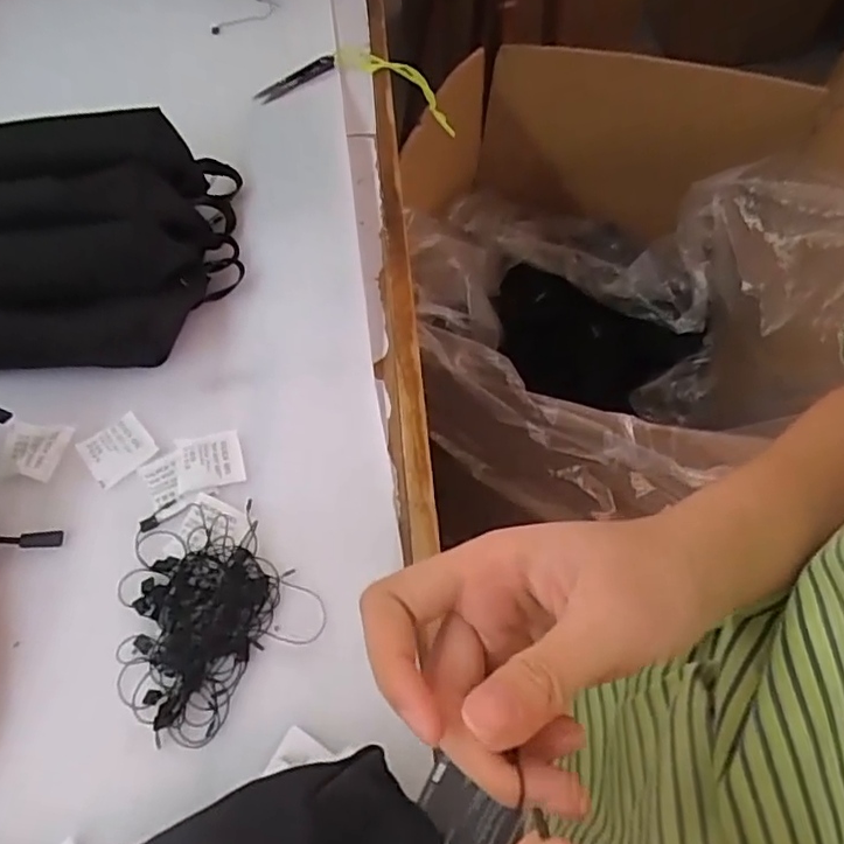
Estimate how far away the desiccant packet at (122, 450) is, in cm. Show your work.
Edges: (87, 469), (148, 432)
True size ≈ 4.6 cm
Apparent size = √((148 − 87)² + (469 − 432)²) = 71 px
Focal length ≈ 690 px
Distance = focal length × true size ÷ apparent size = 690 × 4.6 ÷ 71 = 44.7 cm
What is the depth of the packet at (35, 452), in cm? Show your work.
Edges: (5, 438), (73, 438)
True size ≈ 4.3 cm
Apparent size = 73 − 5 = 68 px
Distance = focal length × true size ÷ apparent size = 690 × 4.3 ÷ 68 = 43.6 cm
